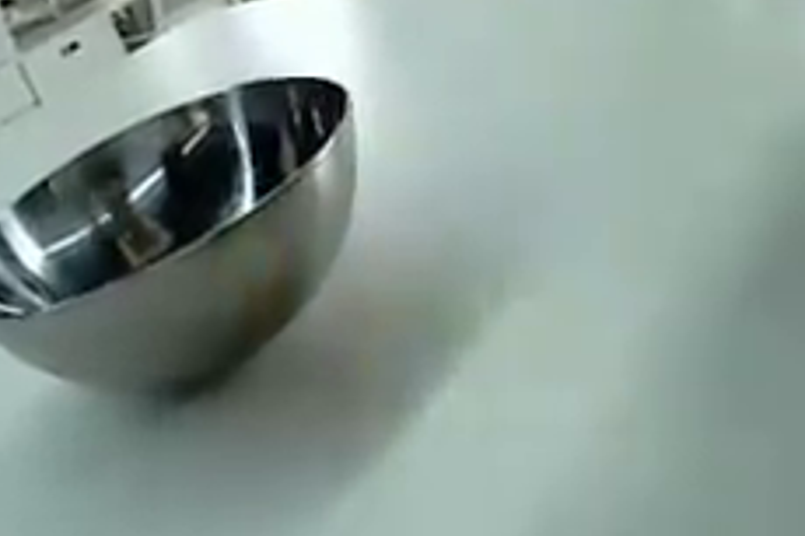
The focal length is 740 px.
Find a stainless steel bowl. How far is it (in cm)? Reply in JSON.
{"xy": [159, 225], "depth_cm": 38.5}
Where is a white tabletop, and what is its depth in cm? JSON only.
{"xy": [554, 285], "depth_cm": 30.1}
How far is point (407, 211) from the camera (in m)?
0.408
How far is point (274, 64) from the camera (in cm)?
81.9
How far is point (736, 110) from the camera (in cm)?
35.9
